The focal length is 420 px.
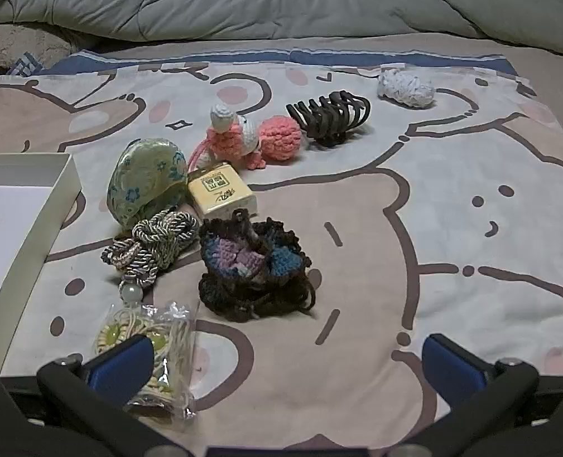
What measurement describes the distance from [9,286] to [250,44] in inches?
24.15

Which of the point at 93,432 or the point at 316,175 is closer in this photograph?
the point at 93,432

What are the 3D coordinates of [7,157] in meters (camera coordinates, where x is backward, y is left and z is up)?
(-0.434, 0.342, 0.090)

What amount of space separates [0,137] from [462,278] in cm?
66.7

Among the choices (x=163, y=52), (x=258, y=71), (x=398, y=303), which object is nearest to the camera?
(x=398, y=303)

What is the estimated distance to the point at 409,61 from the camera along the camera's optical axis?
653mm

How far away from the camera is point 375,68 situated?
62.2cm

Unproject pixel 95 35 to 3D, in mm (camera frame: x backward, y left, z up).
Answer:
(-783, 409, 425)

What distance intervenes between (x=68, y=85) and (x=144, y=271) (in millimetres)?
459

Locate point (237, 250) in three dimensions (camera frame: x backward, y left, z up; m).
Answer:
(-0.321, 0.034, -0.017)

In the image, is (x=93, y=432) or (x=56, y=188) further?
(x=56, y=188)

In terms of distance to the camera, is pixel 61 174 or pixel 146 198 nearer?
pixel 146 198

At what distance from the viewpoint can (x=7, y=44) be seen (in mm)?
652

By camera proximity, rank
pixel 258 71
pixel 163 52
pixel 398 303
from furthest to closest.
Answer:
1. pixel 163 52
2. pixel 258 71
3. pixel 398 303

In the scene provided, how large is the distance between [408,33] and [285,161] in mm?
503

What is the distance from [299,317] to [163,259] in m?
0.13

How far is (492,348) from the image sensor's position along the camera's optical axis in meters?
0.30

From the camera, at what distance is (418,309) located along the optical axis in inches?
13.13

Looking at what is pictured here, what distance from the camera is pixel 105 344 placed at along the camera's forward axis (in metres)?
0.29

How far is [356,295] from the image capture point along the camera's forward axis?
13.60 inches

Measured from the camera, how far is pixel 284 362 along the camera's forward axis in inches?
11.97

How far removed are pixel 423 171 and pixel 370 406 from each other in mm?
280

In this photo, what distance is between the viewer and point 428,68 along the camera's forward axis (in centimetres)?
60.7
